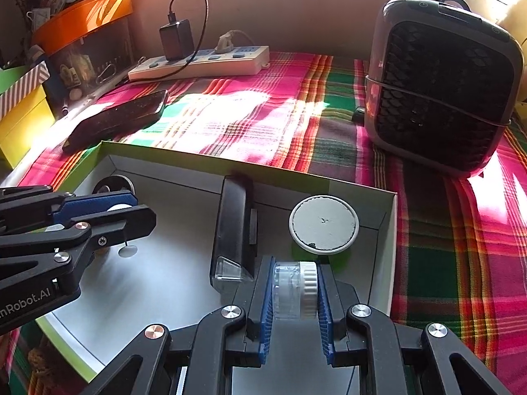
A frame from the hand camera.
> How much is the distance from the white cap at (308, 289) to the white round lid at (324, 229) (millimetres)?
30 millimetres
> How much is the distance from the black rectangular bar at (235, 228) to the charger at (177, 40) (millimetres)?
364 millimetres
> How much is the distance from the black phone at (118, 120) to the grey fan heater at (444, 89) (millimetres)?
338 millimetres
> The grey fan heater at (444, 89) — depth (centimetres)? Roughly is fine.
14 centimetres
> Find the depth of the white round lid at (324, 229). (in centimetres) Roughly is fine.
12 centimetres
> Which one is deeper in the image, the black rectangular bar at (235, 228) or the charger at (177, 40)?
the charger
